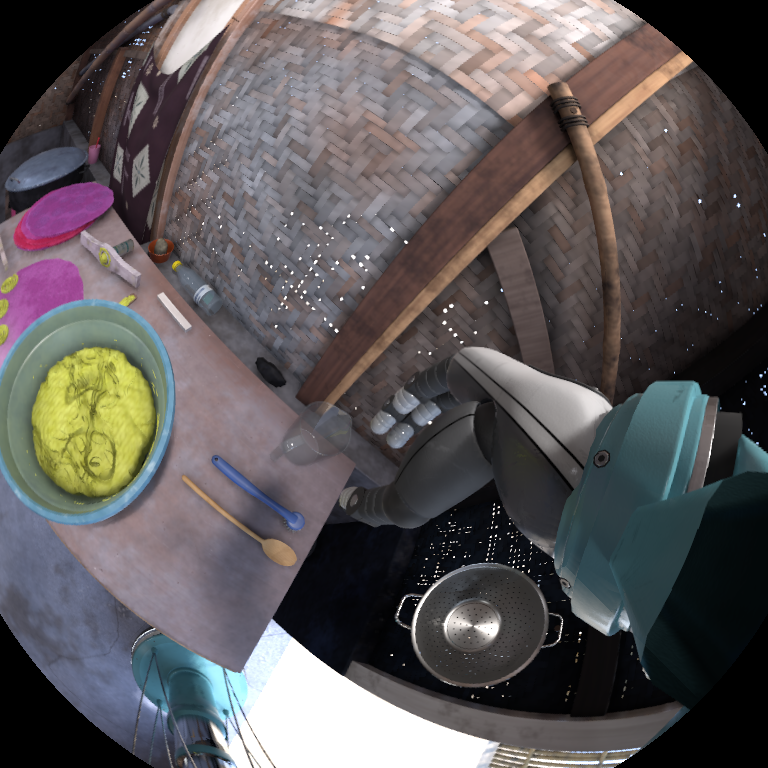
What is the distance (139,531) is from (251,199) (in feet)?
2.416

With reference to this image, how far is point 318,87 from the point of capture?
27.3 cm

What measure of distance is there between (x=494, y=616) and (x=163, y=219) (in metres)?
1.387

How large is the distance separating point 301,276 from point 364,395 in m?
0.335

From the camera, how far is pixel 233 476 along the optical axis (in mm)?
478

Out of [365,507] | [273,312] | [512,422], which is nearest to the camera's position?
[512,422]

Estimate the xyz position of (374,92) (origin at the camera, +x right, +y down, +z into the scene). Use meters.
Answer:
(-0.016, -0.501, 0.267)

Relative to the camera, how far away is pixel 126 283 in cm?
46.2

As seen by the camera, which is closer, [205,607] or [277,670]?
[205,607]

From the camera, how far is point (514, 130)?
224 millimetres

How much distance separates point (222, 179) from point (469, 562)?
115.5cm

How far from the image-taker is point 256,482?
0.521m

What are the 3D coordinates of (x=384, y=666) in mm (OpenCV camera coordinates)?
(1, 737, 426)

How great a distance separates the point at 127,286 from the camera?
463 millimetres

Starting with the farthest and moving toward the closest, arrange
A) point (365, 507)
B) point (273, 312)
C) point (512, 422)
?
point (273, 312) > point (365, 507) > point (512, 422)

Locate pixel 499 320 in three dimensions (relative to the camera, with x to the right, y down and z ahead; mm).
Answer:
(215, -118, 461)

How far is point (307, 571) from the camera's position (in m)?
0.973

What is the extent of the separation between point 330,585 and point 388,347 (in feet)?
2.859

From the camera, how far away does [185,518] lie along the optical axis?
38.3 cm

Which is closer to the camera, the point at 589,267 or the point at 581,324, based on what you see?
the point at 589,267

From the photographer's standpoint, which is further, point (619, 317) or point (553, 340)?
point (553, 340)

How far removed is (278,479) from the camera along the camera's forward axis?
1.831ft

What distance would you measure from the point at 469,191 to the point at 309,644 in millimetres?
1225
